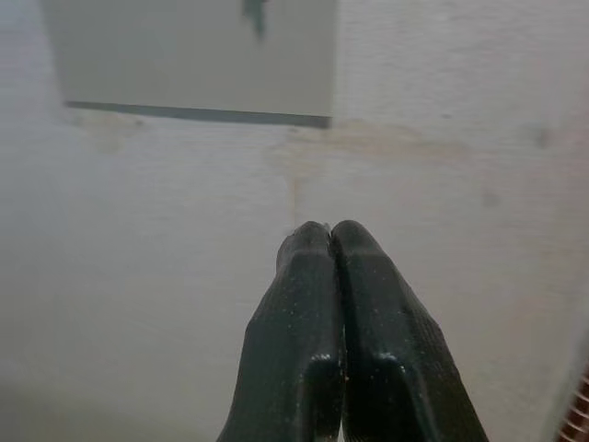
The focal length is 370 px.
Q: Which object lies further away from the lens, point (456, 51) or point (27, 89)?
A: point (27, 89)
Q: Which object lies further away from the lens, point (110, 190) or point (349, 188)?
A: point (110, 190)
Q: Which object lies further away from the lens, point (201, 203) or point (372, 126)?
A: point (201, 203)
